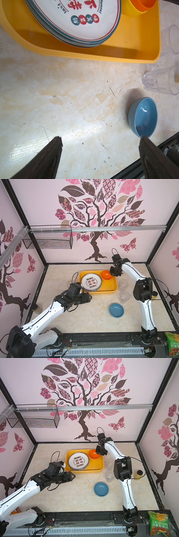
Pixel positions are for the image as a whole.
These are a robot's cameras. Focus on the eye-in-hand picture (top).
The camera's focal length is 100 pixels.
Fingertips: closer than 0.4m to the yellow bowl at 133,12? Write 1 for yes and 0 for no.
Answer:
1
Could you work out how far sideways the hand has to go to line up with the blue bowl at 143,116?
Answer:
The lateral move that lines the hand up with the blue bowl at 143,116 is 15.3cm right.
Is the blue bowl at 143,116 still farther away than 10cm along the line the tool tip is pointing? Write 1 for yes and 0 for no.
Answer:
1
